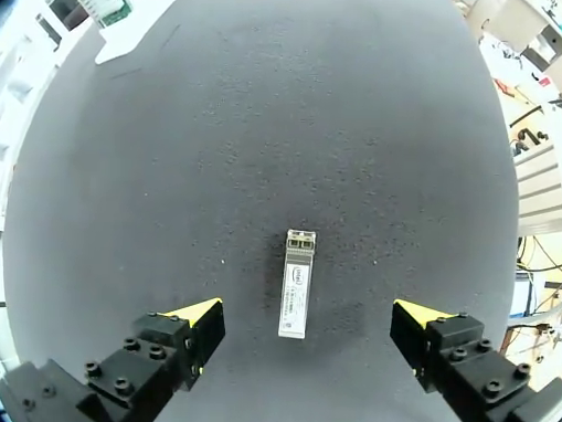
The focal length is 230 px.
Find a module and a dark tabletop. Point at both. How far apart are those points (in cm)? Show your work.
Module: at (296, 284), depth ≈ 11.0 cm
Dark tabletop: at (307, 114), depth ≈ 13.0 cm
Difference in the image plane ≈ 9.5 cm
Depth difference = 13.0 − 11.0 = 2.0 cm
Straight-line distance = √(difference in the image plane² + depth difference²) = √(9.5² + 2.0²) = 9.7 cm
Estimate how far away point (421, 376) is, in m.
0.07
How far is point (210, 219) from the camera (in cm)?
11.9
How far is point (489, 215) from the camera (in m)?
0.12
